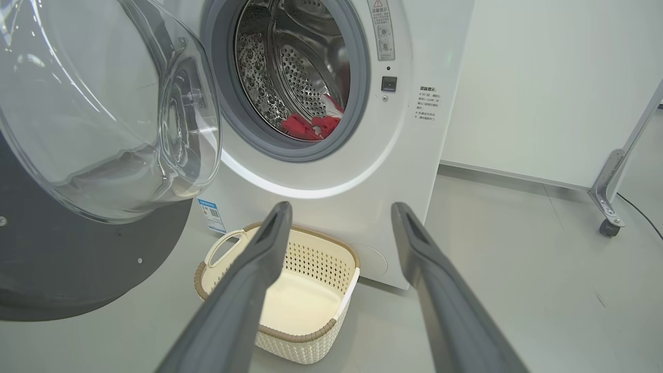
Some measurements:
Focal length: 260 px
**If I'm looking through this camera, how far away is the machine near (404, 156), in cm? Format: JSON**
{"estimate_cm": 39.5}

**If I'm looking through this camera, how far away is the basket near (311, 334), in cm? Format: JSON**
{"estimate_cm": 39.3}

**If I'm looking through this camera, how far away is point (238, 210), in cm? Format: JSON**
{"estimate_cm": 61.5}

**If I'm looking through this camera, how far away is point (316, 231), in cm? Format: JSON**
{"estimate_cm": 55.2}

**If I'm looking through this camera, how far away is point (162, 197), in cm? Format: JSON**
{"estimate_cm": 29.6}

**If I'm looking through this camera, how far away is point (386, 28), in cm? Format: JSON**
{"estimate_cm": 32.9}

